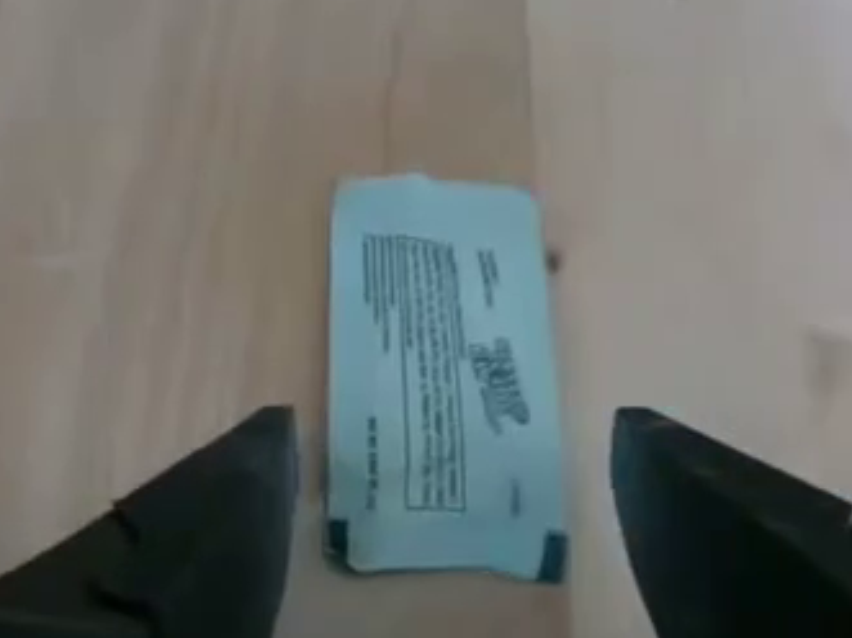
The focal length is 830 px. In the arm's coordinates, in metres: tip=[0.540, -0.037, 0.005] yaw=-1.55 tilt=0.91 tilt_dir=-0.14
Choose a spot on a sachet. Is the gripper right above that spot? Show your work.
Sachet: at (441, 376)
Spot straight below the gripper: (442, 446)
Offset right in the image ≈ 0.000 m
Offset up in the image ≈ 0.010 m
Image right, in the arm's axes = (cos(yaw), sin(yaw)) = (cos(-1.55), sin(-1.55)) = (0.021, -1.000)
Image up, in the arm's axes = (-sin(yaw), cos(yaw)) = (1.000, 0.021)
Move = offset right × image right + offset up × image up = 0.000 × (0.021, -1.000) + 0.010 × (1.000, 0.021) = (0.010, 0.000) m
Target = tip + move = (0.540, -0.037) + (0.010, 0.000) = (0.550, -0.037) m
Distance to move = √(0.010² + 0.000²) = 0.010 m
Lined up (within 0.02 m)? 0.010 < 0.02, so yes
